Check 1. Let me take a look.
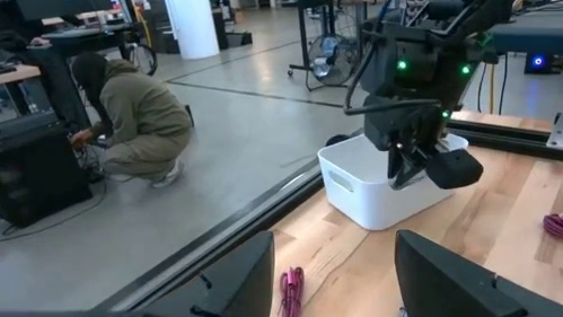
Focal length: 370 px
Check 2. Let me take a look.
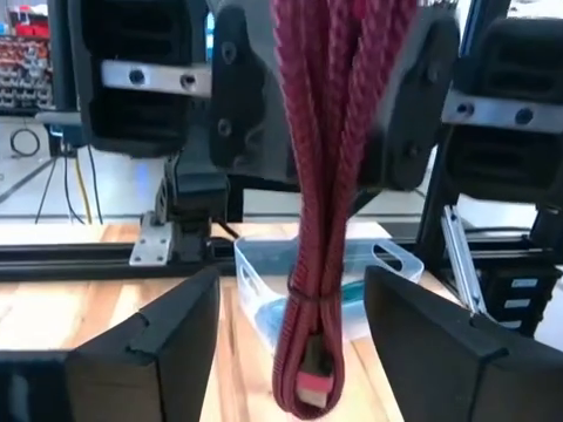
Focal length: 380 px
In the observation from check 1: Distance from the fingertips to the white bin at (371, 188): 36.3 cm.
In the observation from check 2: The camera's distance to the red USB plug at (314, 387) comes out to 10.7 cm.
